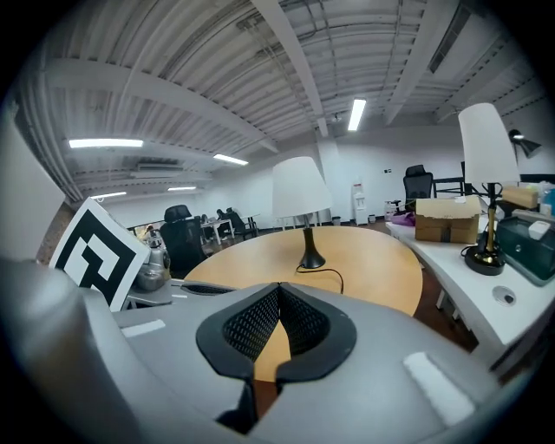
pixel <211, 223> camera range (meters): 4.28
point-to-point distance pixel <254, 222>–pixel <340, 205> (meters): 2.68
pixel <353, 173> distance from lens (meters): 3.38
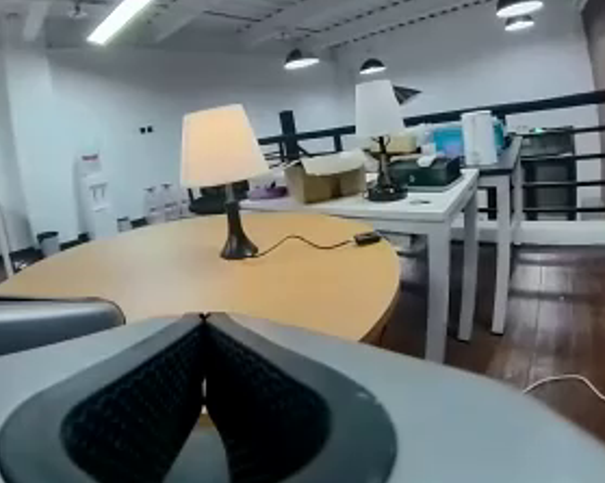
pixel <100, 131> camera range (meters): 3.52
point-to-point distance pixel <137, 5>–pixel <367, 193> (meters): 2.59
pixel <168, 72> distance from lens (meters): 4.15
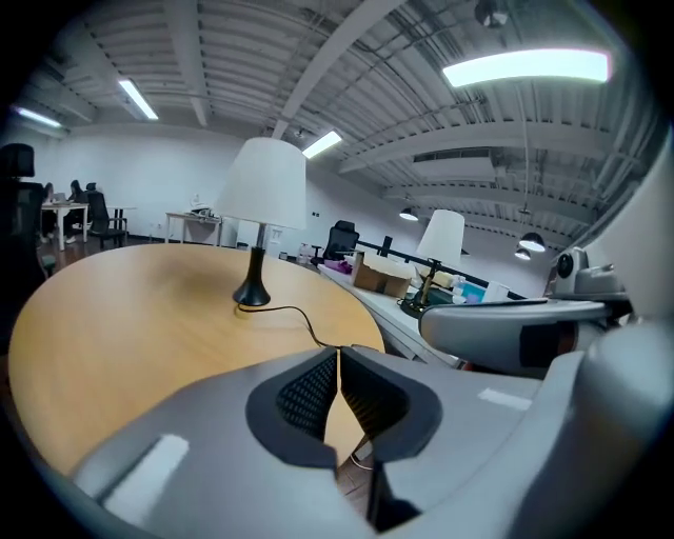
pixel <302, 290> camera range (meters): 0.55
point-to-point distance pixel <263, 143>–pixel <320, 194> (meters): 4.23
pixel <224, 201> distance from lens (meters): 0.24
